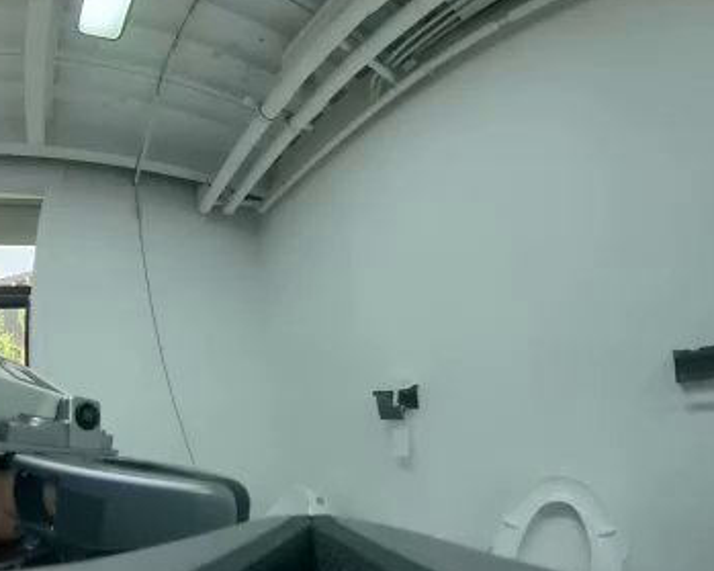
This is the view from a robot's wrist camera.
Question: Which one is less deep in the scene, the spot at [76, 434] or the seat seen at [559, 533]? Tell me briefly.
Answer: That would be the spot at [76, 434].

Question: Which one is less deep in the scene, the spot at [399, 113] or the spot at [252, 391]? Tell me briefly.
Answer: That would be the spot at [399, 113].

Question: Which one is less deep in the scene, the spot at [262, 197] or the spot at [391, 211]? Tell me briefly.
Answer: That would be the spot at [391, 211].

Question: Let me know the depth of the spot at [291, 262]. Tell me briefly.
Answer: I'd estimate 2.05 m.

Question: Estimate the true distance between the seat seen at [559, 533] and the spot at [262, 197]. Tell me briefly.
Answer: I get 2.56 m.

